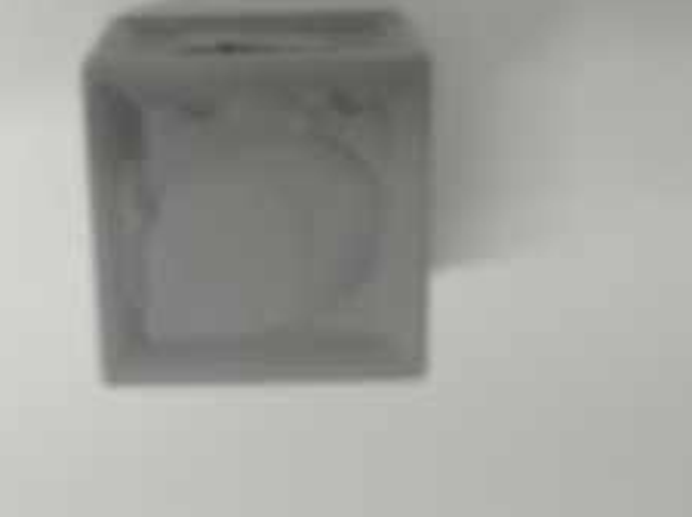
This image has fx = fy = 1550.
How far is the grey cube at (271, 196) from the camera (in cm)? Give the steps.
Real span ≈ 5.3 cm
Endpoints: (93, 196), (429, 196)
Span in the image = 429 − 93 = 336 px
Depth = focal length × real span / span in the image = 1550 × 5.3 / 336 = 24.4 cm
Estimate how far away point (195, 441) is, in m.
0.317
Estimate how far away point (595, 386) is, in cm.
31.2
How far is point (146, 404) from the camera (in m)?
0.315
